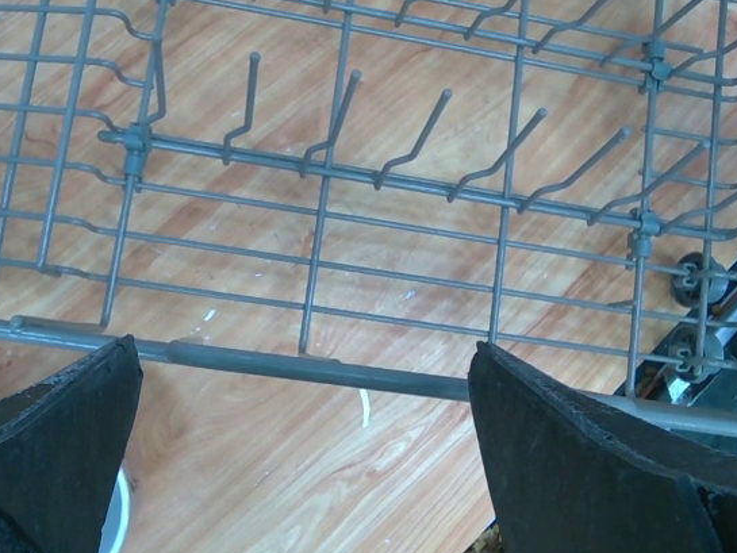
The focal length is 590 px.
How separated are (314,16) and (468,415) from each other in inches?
10.91

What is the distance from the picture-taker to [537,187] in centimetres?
40.3

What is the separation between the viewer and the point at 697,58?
16.72 inches

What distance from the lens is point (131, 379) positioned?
137 millimetres

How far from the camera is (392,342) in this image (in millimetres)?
369

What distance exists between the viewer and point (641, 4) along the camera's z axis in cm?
43.4

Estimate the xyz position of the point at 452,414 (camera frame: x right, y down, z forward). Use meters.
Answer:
(0.051, 0.086, 0.371)

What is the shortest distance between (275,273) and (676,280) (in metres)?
0.266

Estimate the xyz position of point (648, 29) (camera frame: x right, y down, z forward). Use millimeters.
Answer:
(196, -175, 433)

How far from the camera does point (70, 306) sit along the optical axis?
0.330 metres

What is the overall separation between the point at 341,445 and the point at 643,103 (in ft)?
1.027

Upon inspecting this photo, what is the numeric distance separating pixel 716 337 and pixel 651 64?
0.619 feet

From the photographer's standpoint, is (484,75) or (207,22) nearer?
(207,22)

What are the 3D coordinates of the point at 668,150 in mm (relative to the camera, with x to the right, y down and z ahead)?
(207, -87, 427)

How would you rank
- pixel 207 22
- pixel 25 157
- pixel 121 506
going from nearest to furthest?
pixel 121 506
pixel 25 157
pixel 207 22

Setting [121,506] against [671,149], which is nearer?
[121,506]

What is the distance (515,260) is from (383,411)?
0.431ft

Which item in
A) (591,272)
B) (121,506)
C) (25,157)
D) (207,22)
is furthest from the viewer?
(591,272)

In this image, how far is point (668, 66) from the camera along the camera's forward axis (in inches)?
16.41

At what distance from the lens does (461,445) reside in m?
0.369

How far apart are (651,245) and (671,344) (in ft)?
0.219

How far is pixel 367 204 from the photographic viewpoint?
377mm

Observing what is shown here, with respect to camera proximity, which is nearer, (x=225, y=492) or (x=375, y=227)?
(x=225, y=492)
